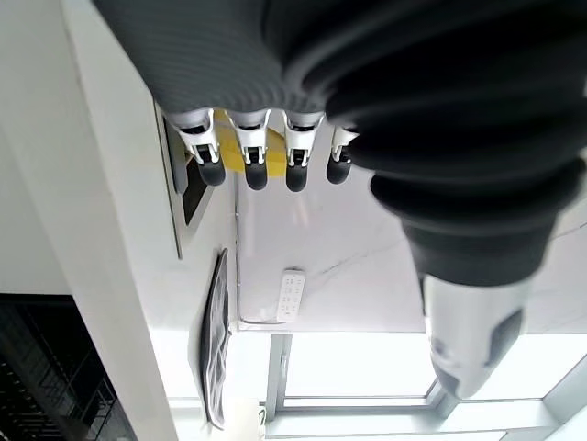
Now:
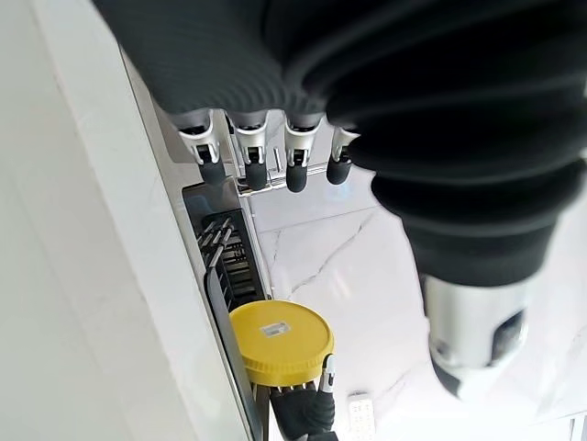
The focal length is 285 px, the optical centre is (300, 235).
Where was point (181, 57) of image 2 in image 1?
on the gripper
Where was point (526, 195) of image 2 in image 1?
on the gripper
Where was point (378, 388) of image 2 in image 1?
[314, 268]
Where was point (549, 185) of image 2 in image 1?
on the gripper
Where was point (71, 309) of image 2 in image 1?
out of view
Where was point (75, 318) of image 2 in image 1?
out of view
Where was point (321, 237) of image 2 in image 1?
hidden
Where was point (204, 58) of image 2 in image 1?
on the gripper
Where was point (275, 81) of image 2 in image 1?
on the gripper
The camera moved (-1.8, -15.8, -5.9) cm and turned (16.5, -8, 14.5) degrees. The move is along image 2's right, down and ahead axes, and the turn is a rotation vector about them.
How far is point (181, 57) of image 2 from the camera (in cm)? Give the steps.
Same point in image 1: it moves with the camera, so can't triangulate
Estimated depth ≈ 7.2 cm
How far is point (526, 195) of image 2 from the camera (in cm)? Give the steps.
Same point in image 1: it moves with the camera, so can't triangulate
Estimated depth ≈ 6.3 cm
